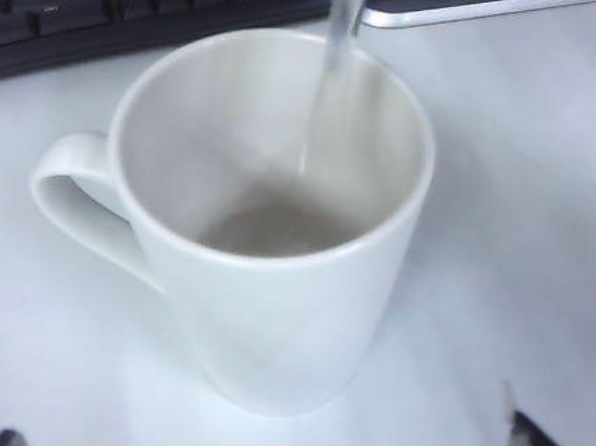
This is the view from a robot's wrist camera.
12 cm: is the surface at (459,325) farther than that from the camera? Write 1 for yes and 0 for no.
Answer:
1
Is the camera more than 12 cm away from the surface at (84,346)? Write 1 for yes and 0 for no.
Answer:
1
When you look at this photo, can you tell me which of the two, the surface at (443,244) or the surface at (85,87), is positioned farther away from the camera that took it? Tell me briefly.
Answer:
Farther: the surface at (85,87)
